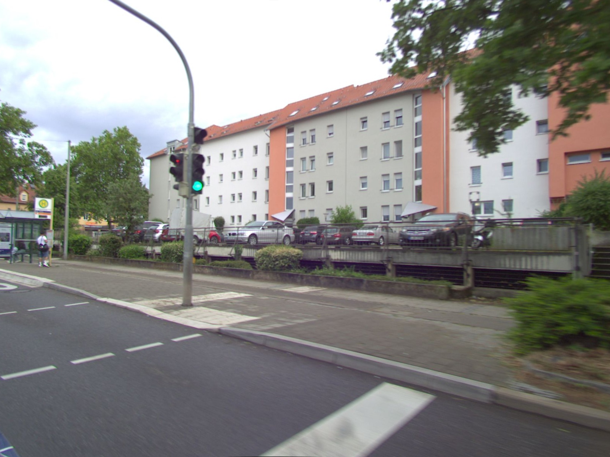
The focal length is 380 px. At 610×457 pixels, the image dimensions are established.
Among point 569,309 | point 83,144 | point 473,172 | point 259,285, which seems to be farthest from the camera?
point 83,144

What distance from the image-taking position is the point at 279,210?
39973mm

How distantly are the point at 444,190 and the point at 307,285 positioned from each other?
66.7ft

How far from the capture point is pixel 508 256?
36.6 feet

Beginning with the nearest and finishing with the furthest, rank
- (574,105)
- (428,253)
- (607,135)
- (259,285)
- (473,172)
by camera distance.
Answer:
(574,105), (428,253), (259,285), (607,135), (473,172)

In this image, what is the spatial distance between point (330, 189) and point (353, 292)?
84.3 ft

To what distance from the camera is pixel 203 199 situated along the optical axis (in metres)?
50.1

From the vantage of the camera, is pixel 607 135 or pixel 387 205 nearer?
pixel 607 135

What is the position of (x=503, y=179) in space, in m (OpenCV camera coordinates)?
(14.47, -3.47, 29.01)

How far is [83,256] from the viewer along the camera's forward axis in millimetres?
27334

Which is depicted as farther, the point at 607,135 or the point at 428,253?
the point at 607,135

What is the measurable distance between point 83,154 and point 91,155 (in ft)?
3.79

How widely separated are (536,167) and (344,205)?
14914 mm

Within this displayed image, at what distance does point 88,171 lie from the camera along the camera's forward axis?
163ft

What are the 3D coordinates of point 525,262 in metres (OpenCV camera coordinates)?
(6.00, 0.92, 10.91)

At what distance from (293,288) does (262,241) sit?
15.7 feet

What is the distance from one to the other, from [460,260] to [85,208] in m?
50.0

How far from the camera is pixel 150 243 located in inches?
936

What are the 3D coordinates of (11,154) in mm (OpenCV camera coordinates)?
(-22862, -5589, 27995)

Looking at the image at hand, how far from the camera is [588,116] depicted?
23.7ft

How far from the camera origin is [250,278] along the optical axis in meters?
15.1

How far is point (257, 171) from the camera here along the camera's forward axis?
44.2 meters

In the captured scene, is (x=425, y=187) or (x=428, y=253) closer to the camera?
(x=428, y=253)
